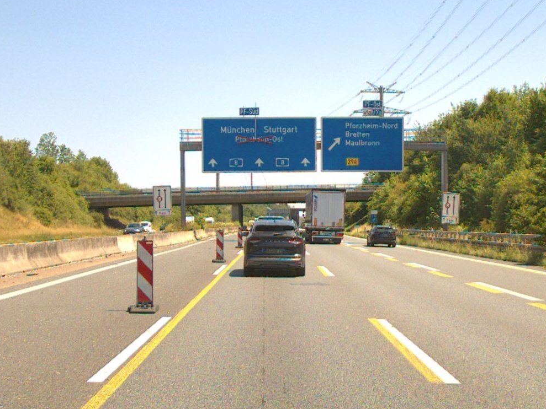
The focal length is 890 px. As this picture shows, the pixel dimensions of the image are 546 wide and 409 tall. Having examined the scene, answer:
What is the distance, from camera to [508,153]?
64790 millimetres

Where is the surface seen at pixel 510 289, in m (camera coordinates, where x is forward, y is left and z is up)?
(21.27, -5.74, -1.96)

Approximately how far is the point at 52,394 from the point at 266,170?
64852 mm

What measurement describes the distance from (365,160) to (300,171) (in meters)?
5.38

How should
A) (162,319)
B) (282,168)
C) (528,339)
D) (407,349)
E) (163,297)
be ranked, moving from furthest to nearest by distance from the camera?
(282,168) → (163,297) → (162,319) → (528,339) → (407,349)

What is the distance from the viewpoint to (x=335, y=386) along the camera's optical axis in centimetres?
843

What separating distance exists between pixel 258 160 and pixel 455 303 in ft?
183

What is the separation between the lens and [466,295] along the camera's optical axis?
1955 centimetres

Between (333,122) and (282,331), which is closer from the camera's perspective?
(282,331)

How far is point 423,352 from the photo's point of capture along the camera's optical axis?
1060cm

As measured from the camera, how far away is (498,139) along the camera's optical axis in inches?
3069

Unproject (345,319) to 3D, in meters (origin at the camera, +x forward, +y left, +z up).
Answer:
(14.17, -1.15, -1.76)

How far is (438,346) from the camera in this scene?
11.2 metres

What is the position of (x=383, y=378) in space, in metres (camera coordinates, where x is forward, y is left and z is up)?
(8.76, -1.10, -1.65)

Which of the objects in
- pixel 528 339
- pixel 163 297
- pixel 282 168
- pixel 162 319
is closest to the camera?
pixel 528 339

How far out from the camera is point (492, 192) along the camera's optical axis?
63845mm

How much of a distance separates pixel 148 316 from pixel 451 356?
638cm

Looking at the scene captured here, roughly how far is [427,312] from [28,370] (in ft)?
27.3

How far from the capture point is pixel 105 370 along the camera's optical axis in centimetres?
924

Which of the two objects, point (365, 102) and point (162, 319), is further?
point (365, 102)

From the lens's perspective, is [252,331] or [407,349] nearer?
[407,349]

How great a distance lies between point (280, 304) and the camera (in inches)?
673

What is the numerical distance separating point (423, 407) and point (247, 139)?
65.5 m
